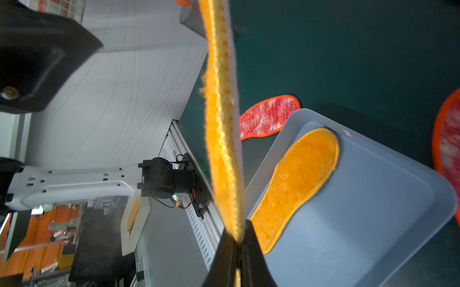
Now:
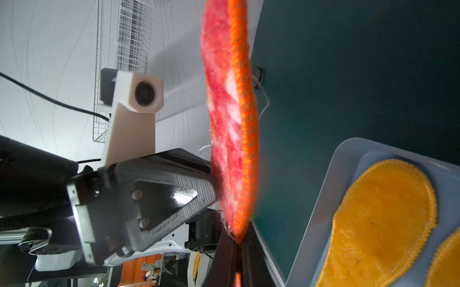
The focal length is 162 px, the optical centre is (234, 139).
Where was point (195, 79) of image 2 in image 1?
[156, 15]
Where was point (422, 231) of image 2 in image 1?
[327, 172]
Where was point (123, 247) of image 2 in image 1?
moved
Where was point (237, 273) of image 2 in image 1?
on the gripper
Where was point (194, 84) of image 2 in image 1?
[153, 20]
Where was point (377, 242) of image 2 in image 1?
[301, 180]
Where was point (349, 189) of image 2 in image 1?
[291, 146]
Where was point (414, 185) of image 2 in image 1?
[330, 145]
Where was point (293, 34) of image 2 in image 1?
[271, 5]
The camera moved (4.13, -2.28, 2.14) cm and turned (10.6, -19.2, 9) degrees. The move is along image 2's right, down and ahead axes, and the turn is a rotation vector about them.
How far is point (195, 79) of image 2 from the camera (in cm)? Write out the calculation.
Same point in image 1: (156, 15)
Lens distortion: small, but non-square pixels can throw off triangulation
Depth: about 59.5 cm
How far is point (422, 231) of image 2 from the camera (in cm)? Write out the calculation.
Same point in image 1: (327, 172)
Lens distortion: small, but non-square pixels can throw off triangulation
Depth: about 14.2 cm
